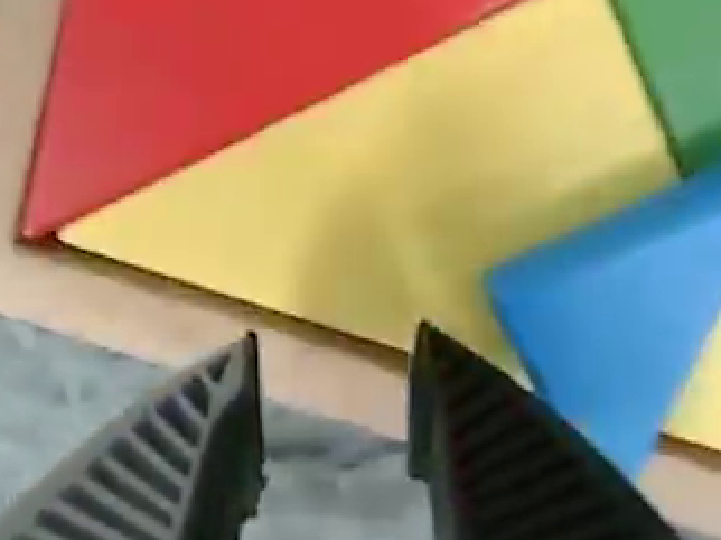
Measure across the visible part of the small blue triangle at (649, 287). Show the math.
True size ≈ 2.0 cm
Edge pixels: (555, 240), (717, 322)
Apparent size = √((717 − 555)² + (322 − 240)²) = 182 px
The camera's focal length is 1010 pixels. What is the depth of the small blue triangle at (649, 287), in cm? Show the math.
Depth = focal length × true size ÷ apparent size = 1010 × 2.0 ÷ 182 = 11.1 cm
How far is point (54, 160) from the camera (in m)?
0.12
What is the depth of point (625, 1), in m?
0.11
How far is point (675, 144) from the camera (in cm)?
11.8
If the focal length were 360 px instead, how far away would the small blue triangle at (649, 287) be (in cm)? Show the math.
Depth = focal length × true size ÷ apparent size = 360 × 2.0 ÷ 182 = 4.0 cm
